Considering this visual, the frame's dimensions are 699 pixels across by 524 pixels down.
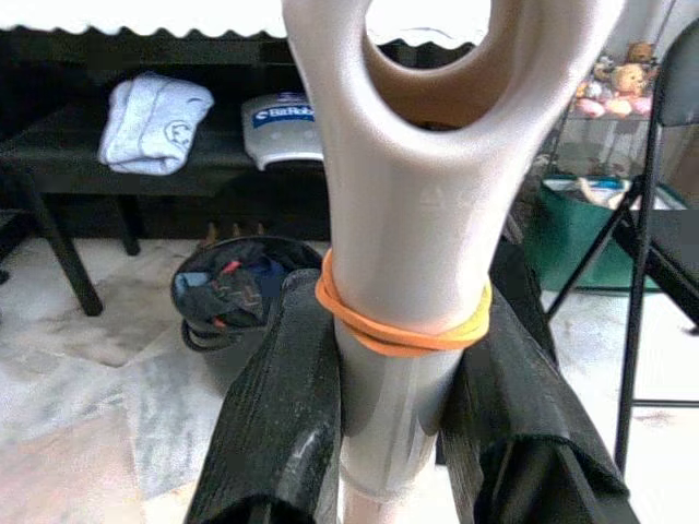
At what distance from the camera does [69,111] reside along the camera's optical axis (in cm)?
92.7

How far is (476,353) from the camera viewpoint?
6.8 cm

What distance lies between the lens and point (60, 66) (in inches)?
35.08

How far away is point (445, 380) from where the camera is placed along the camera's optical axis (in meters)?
0.069

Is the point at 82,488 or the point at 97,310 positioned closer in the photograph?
the point at 82,488

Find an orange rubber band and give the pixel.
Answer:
[399, 335]

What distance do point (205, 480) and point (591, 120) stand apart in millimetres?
1382

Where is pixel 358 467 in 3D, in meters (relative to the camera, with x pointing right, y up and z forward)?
(0.001, -0.041, 0.089)

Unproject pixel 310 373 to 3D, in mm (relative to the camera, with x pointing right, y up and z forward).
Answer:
(-6, -16, 64)

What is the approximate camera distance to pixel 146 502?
77.5cm

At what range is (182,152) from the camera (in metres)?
0.786

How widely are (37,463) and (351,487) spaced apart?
98.5 cm

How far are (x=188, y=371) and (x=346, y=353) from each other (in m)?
0.996

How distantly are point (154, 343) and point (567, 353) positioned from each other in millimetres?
960

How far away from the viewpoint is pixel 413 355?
6.3 centimetres

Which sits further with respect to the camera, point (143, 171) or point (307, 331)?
point (143, 171)

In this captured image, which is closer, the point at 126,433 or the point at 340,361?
the point at 340,361

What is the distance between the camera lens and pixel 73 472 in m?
0.812
